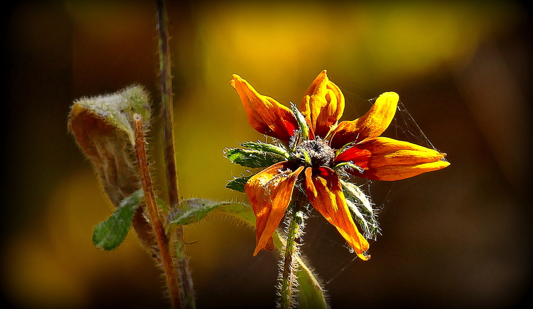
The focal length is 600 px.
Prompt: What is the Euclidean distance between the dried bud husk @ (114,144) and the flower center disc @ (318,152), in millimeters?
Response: 63 millimeters

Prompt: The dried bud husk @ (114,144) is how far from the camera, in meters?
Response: 0.177 meters

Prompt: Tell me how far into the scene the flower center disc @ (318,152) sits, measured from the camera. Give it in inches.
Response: 6.0 inches

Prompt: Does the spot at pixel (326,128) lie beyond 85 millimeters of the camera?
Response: yes

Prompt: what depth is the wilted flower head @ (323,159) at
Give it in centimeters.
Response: 15.2 centimeters

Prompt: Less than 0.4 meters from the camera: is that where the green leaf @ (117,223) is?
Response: yes

